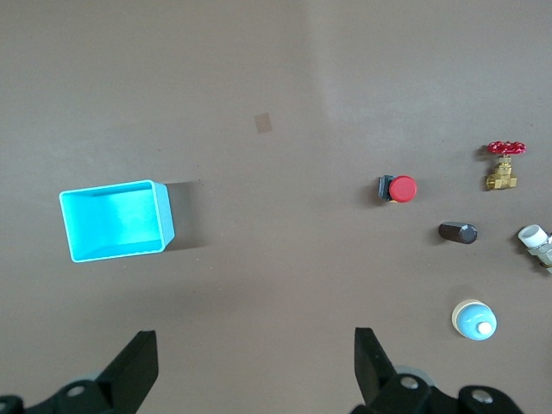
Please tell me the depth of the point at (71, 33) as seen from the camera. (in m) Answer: 0.529 meters.
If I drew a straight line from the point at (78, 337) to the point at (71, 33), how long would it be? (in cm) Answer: It's about 51.2 centimeters.
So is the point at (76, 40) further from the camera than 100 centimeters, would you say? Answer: nope
